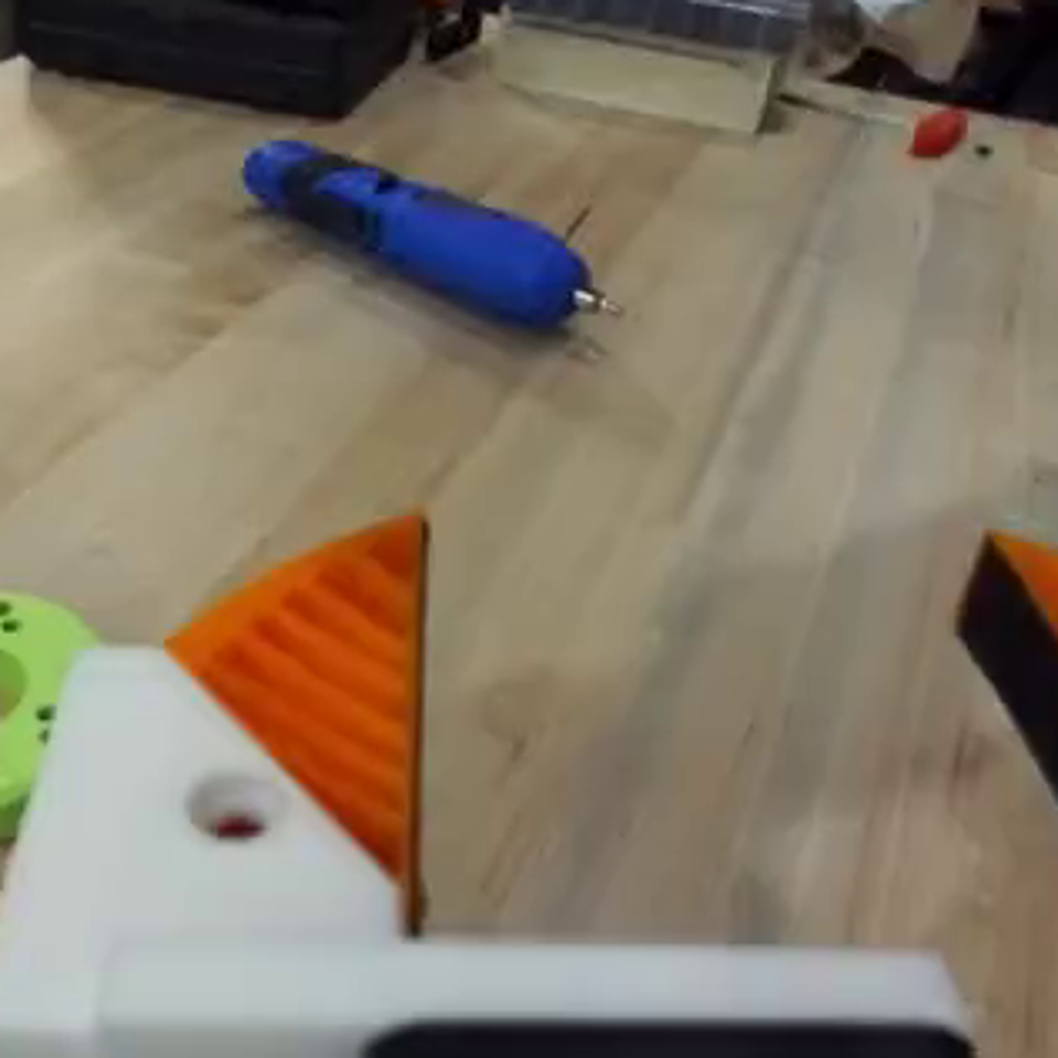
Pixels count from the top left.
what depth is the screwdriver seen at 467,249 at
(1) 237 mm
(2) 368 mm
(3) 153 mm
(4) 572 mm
4
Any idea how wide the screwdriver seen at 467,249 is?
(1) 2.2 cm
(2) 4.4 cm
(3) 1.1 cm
2
